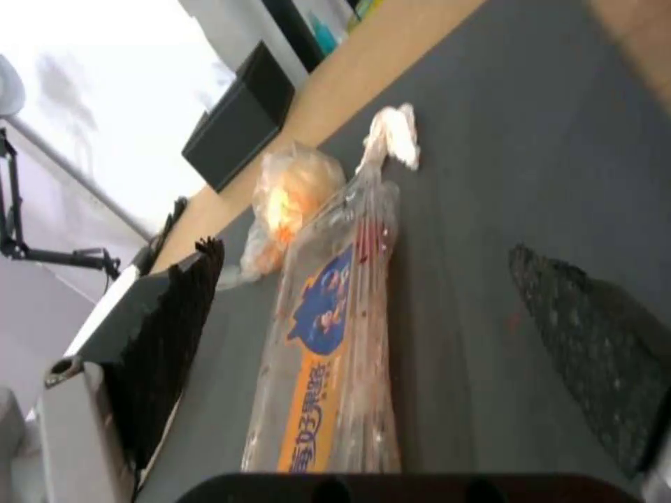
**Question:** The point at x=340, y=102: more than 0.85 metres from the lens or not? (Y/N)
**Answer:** N

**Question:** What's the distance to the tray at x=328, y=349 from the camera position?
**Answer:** 0.212 metres

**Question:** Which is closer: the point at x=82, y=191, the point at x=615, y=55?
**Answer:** the point at x=615, y=55

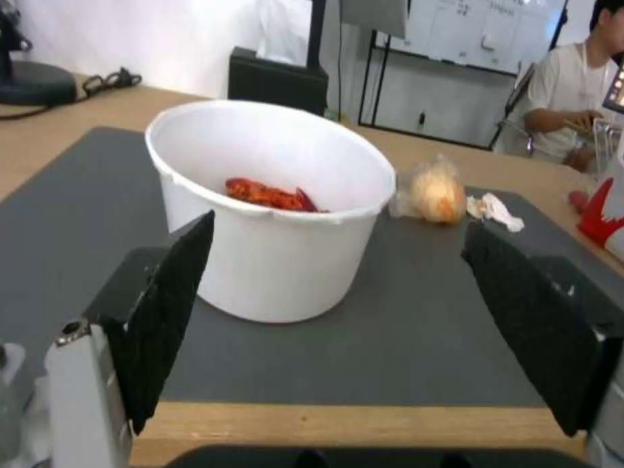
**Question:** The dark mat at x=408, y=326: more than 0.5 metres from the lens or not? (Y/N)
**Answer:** N

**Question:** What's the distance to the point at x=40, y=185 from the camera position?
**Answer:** 0.364 metres

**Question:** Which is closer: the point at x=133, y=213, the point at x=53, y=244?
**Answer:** the point at x=53, y=244

